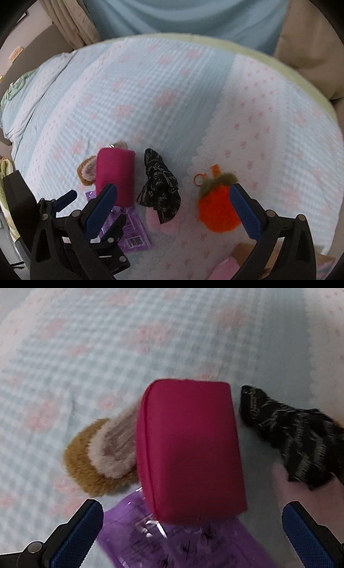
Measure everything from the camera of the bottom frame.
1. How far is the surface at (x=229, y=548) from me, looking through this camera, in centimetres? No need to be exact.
I'd estimate 13 centimetres.
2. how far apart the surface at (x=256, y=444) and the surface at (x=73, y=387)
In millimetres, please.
It's about 187 millimetres.
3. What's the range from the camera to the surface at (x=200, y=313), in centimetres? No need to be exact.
Depth: 26 centimetres.
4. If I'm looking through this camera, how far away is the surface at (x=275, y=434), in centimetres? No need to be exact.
The surface at (x=275, y=434) sits about 16 centimetres away.
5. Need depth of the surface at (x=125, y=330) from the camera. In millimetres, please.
The surface at (x=125, y=330) sits about 244 millimetres away.
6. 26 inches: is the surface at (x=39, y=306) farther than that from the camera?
Nope
